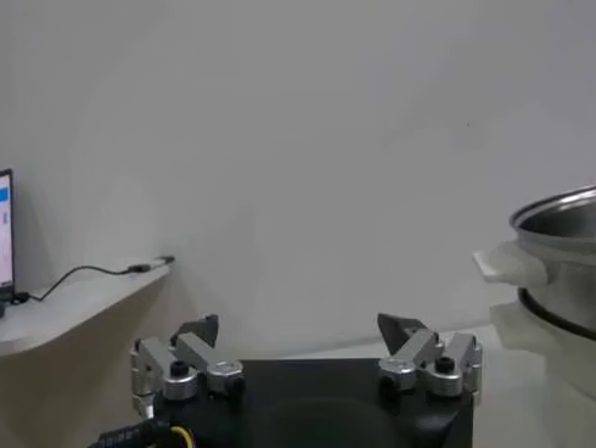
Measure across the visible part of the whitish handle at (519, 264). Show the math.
Real span ≈ 5.3 cm
Endpoints: (476, 264), (543, 264)
Span in the image = 543 − 476 = 67 px
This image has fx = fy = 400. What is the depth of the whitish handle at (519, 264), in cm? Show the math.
Distance = focal length × real span ÷ span in the image = 400 × 5.3 ÷ 67 = 31.6 cm
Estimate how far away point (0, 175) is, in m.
0.761
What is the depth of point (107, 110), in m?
0.721
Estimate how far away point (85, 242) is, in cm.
76.8
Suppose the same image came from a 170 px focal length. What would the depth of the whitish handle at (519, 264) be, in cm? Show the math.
Distance = focal length × real span ÷ span in the image = 170 × 5.3 ÷ 67 = 13.4 cm
